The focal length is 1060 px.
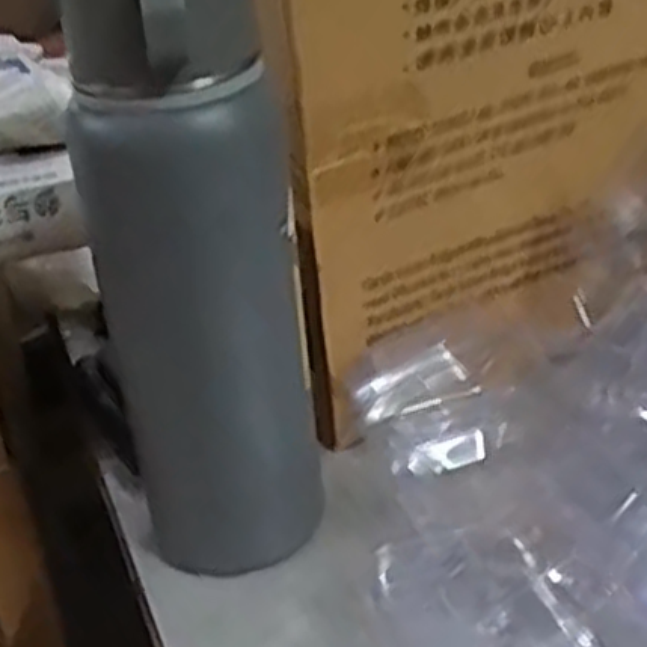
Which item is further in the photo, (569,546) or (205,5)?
(569,546)

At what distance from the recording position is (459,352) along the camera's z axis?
0.556 m

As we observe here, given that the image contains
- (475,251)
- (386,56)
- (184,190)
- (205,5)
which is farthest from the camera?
(475,251)

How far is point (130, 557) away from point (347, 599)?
0.116 meters

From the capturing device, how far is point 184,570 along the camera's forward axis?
0.481m

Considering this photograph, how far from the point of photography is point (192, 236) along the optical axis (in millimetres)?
427

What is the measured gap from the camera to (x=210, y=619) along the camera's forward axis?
454 mm

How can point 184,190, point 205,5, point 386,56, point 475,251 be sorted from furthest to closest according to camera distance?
point 475,251 → point 386,56 → point 184,190 → point 205,5

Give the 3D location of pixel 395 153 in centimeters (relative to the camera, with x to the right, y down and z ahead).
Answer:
(3.3, -7.8, 49.6)

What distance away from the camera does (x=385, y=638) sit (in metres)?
0.425

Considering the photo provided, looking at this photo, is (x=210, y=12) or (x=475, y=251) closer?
(x=210, y=12)

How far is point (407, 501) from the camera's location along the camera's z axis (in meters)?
0.495

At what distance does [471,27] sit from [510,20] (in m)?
0.021

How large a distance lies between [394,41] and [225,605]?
0.259 meters

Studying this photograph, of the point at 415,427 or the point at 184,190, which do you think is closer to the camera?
the point at 184,190

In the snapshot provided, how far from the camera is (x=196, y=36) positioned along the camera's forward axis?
1.163ft

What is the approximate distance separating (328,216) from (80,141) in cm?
13.3

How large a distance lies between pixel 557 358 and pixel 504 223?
2.90 inches

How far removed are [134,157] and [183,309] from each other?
0.078 meters

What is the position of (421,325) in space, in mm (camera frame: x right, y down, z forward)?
(50, 1, 546)

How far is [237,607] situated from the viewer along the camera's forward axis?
46.1 cm

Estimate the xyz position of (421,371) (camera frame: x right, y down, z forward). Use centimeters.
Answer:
(4.7, 2.3, 51.2)

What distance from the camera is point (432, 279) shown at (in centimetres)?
53.9
